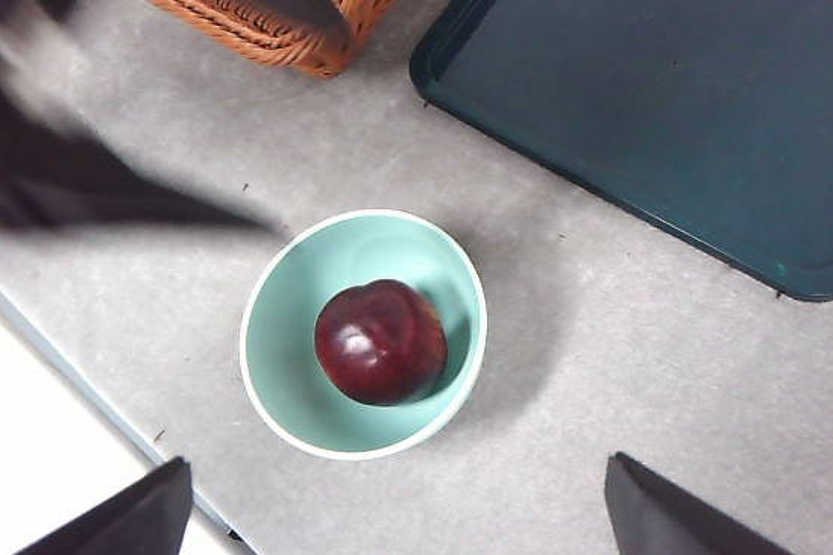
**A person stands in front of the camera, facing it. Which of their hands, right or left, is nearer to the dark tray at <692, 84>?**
left

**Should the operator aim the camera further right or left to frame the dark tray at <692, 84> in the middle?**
right

